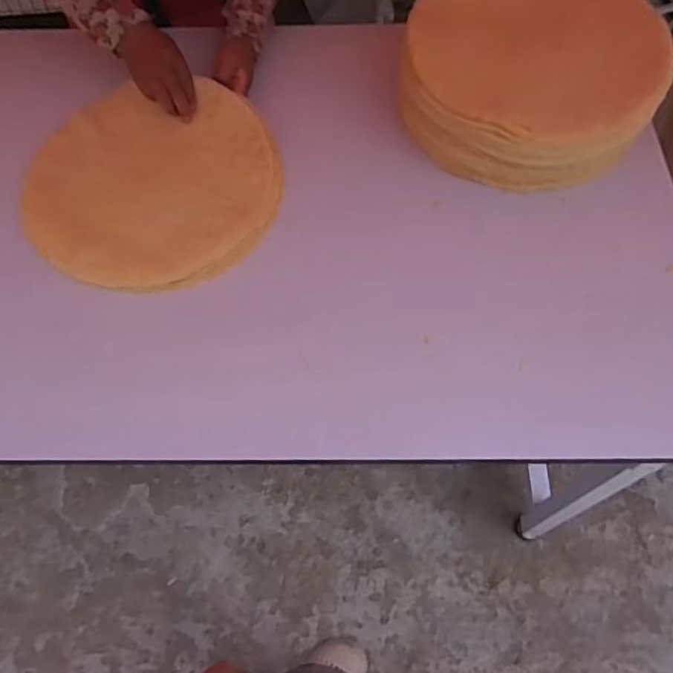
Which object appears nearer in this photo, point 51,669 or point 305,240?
point 305,240

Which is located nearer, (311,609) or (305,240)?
(305,240)

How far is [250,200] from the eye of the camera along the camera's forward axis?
844mm

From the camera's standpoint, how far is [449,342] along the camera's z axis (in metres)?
0.76

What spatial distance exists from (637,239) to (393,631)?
0.93 m

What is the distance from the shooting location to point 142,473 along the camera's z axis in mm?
1420

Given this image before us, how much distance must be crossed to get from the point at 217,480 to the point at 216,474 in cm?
1.6

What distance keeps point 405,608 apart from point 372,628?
82mm

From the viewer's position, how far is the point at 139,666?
1.23 meters

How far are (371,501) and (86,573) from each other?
2.179ft

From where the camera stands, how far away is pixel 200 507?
1.38 m

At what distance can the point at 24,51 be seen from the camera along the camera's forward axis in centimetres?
102.3

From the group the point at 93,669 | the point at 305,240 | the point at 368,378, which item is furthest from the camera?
the point at 93,669

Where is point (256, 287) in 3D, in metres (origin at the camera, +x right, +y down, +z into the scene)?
(-0.108, -0.066, 0.788)

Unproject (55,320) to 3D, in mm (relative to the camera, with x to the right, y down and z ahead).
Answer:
(-372, -21, 774)

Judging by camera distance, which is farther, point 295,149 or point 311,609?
point 311,609

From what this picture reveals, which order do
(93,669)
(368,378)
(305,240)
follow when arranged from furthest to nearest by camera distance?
1. (93,669)
2. (305,240)
3. (368,378)

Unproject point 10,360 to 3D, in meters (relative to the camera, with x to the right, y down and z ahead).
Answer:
(-0.421, 0.031, 0.754)

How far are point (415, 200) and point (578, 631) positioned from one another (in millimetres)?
988

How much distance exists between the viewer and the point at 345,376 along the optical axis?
2.452ft

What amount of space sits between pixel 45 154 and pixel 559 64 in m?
0.77

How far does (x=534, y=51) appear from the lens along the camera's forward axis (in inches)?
32.34

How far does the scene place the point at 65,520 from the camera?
1359 millimetres
